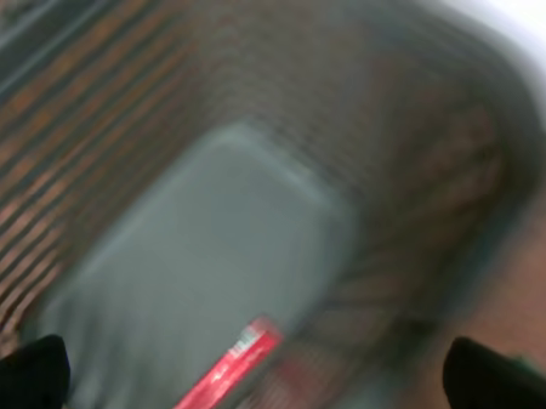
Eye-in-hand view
<question>Which way, and how far, should the hand shift sideways to be centered on the grey basket at (168,169)?</question>
<answer>left by 9.6cm</answer>
<question>teleop check: sideways distance from claw to the red packet at (259,339)?</question>
<answer>right by 0.7cm</answer>
<question>Tell me the along-axis distance from the gripper's tips to the grey basket at (168,169).</question>
<answer>~35.5cm</answer>
<question>How far does the arm still need to advance before the fingertips are even with the red packet at (259,339)?</question>
<answer>~23.8cm</answer>
